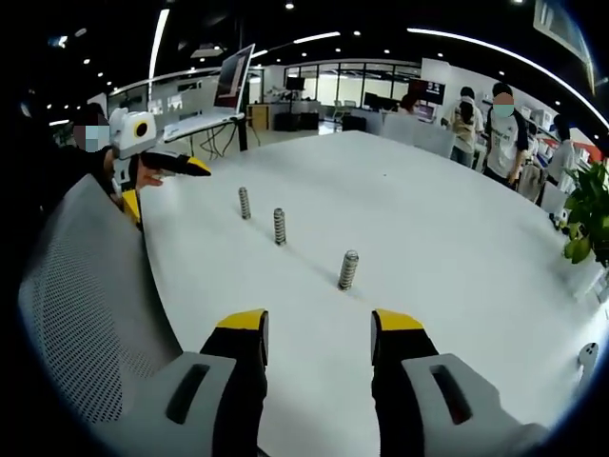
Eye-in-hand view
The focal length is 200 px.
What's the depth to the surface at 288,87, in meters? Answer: about 4.038 m
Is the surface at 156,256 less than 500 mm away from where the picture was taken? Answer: yes
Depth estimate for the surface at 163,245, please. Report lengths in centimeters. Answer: about 28.2 cm
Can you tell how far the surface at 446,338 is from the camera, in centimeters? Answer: about 17.0 cm
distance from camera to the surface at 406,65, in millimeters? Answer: about 3286 mm
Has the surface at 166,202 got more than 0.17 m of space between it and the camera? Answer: yes
